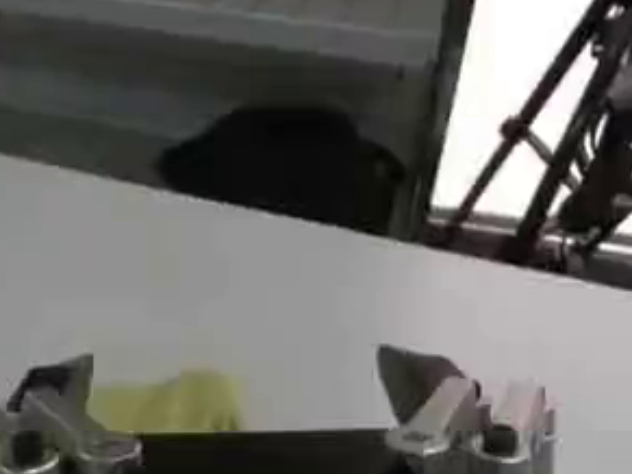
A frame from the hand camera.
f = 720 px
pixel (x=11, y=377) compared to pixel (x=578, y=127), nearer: pixel (x=11, y=377)
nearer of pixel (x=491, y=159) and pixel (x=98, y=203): pixel (x=98, y=203)
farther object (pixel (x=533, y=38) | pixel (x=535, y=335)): pixel (x=533, y=38)
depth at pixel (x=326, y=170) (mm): 979
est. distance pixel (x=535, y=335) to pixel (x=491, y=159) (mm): 1030
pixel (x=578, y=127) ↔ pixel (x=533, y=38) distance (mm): 338
